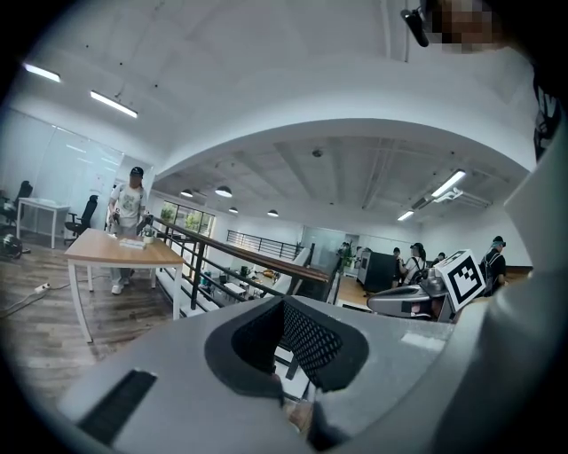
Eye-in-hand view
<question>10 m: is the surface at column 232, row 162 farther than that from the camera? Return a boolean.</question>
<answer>False</answer>
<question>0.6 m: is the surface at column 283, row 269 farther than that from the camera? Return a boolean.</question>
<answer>True</answer>
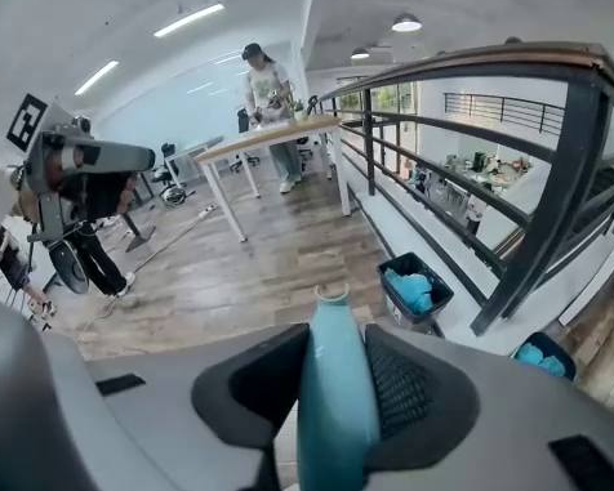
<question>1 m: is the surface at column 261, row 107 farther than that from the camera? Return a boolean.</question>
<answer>True</answer>
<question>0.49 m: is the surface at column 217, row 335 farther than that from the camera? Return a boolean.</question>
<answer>True</answer>
